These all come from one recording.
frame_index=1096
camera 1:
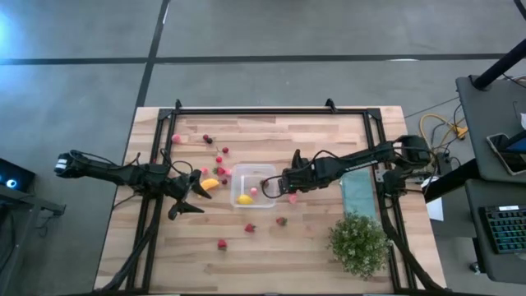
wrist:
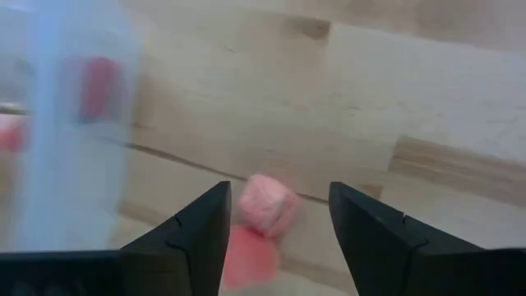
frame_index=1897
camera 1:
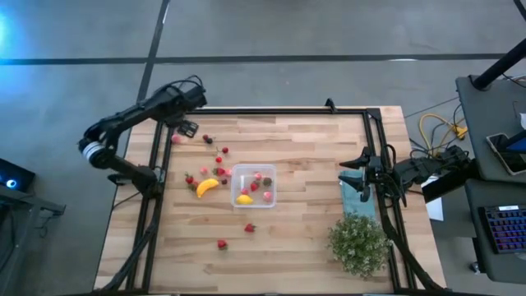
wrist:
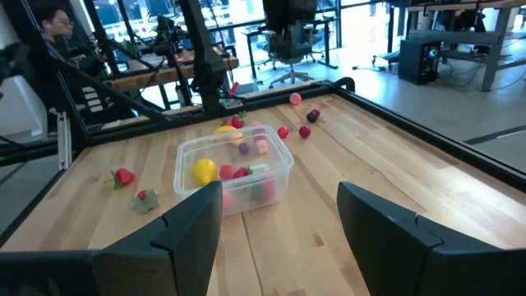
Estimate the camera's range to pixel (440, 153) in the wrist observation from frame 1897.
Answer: Around 17.9 inches.
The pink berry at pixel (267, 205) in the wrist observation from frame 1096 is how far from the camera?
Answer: Around 5.1 inches.
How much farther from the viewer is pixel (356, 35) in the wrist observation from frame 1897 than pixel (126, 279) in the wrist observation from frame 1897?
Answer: Around 165.8 inches.
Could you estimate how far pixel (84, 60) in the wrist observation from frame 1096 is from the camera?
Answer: Around 6.0 inches.
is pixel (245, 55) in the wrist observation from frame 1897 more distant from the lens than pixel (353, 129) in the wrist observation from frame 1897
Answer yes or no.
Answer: Yes.
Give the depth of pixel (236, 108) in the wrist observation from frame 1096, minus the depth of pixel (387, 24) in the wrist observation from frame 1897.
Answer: -140.4 inches.
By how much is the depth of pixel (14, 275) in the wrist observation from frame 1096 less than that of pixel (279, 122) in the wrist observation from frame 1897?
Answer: 25.7 inches.
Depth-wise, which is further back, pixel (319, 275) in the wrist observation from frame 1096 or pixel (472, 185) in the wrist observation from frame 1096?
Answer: Pixel (319, 275) in the wrist observation from frame 1096.
